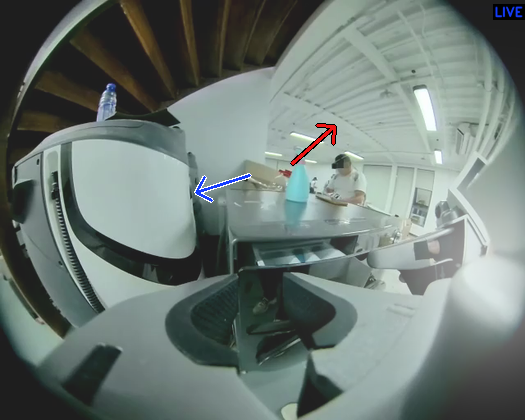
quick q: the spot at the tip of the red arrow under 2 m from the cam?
no
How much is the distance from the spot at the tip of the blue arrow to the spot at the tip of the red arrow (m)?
approx. 3.58 m
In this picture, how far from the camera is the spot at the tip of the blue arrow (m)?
approx. 1.04 m
